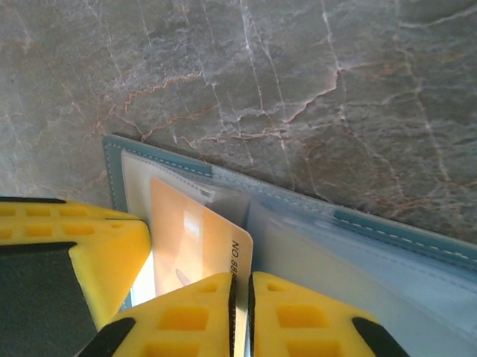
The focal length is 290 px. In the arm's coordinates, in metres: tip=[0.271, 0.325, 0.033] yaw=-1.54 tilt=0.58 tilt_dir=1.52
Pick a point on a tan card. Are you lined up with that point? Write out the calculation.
Tan card: pixel (190, 230)
Where the gripper would land: (242, 285)
Offset right in the picture ≈ -0.026 m
Offset up in the picture ≈ 0.009 m
Picture right, in the arm's axes = (cos(yaw), sin(yaw)) = (cos(-1.54), sin(-1.54)) = (0.031, -1.000)
Picture up, in the arm's axes = (-sin(yaw), cos(yaw)) = (1.000, 0.031)
Move = offset right * picture right + offset up * picture up = -0.026 * (0.031, -1.000) + 0.009 * (1.000, 0.031) = (0.008, 0.026) m
Target = tip + move = (0.271, 0.325) + (0.008, 0.026) = (0.279, 0.351) m
Distance to move = sqrt(0.008^2 + 0.026^2) = 0.027 m
Lined up (within 0.02 m)? 0.027 >= 0.02, so no
